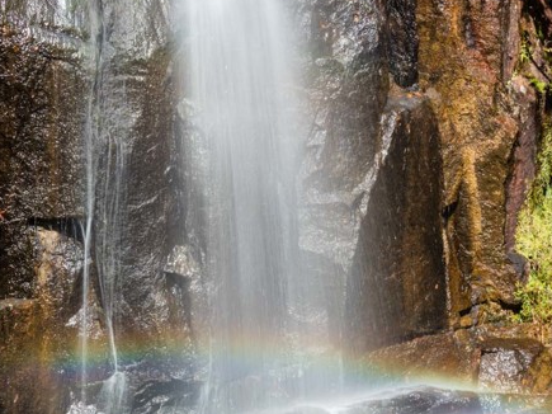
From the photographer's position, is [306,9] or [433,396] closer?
[433,396]

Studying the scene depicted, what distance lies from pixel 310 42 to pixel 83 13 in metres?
2.66

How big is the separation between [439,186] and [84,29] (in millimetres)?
4535

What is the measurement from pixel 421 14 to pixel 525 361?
4.85 meters

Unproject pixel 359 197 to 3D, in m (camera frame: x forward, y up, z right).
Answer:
(9.50, 0.10, 0.97)

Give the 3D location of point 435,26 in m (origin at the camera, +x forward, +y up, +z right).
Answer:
(11.20, 2.40, 2.16)

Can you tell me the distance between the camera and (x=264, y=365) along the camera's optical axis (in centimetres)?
919

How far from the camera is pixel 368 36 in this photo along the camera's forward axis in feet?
32.9

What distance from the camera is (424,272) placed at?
9.88 metres

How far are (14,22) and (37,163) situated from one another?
144 cm

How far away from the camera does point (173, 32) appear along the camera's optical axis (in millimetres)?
9408

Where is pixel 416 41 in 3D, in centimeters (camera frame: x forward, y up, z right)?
(1082, 213, 184)

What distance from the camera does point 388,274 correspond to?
31.3 ft

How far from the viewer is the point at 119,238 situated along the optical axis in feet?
28.8

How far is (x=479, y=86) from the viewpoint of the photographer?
11.0 meters

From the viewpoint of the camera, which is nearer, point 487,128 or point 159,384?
point 159,384

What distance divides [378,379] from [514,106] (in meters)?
4.33

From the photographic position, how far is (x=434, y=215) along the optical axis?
33.1ft

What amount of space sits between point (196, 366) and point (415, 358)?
8.44 ft

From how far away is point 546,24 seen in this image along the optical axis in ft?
38.6

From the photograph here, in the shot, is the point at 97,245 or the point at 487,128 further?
the point at 487,128
